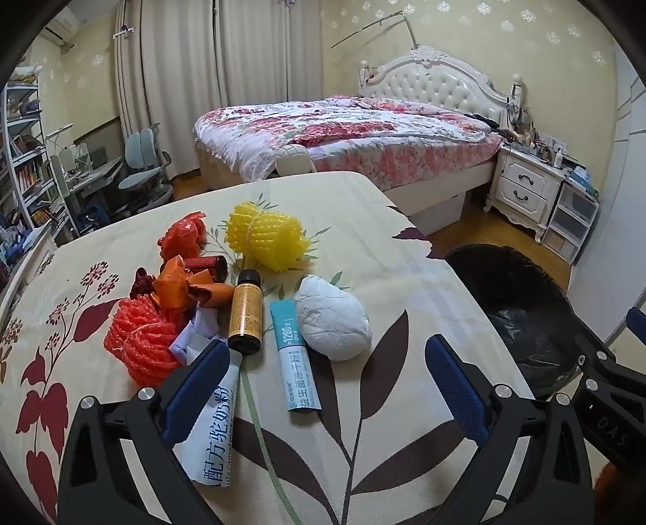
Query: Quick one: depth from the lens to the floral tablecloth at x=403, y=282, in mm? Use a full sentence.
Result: The camera sees the floral tablecloth at x=403, y=282 at a depth of 214 mm.
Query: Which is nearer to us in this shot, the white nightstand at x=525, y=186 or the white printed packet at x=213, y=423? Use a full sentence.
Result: In the comparison between the white nightstand at x=525, y=186 and the white printed packet at x=213, y=423, the closer to the camera is the white printed packet.
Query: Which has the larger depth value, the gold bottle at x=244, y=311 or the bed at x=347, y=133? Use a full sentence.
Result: Between the gold bottle at x=244, y=311 and the bed at x=347, y=133, the object deeper in the scene is the bed.
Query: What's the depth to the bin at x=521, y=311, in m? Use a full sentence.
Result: The distance between the lens and the bin at x=521, y=311 is 0.345 m.
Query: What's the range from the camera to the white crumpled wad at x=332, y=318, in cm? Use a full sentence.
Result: From where the picture was taken, the white crumpled wad at x=332, y=318 is about 14.7 cm away.
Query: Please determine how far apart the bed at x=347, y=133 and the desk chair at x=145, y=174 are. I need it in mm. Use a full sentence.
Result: distance from the bed at x=347, y=133 to the desk chair at x=145, y=174 is roughly 1969 mm
